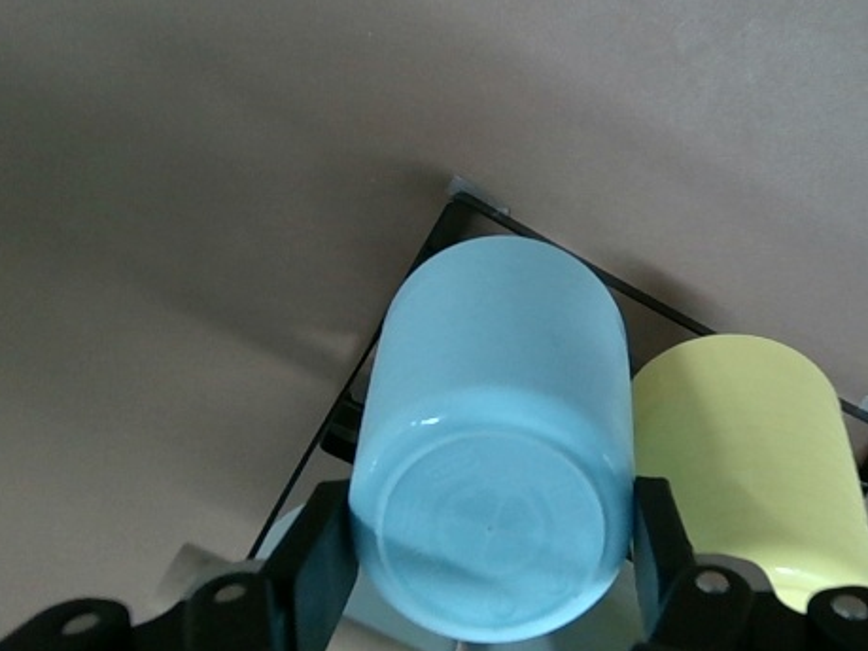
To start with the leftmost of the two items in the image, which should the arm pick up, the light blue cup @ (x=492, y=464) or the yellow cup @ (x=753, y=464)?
the light blue cup
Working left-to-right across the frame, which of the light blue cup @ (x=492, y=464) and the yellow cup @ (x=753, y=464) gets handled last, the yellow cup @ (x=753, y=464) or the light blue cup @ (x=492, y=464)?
the yellow cup
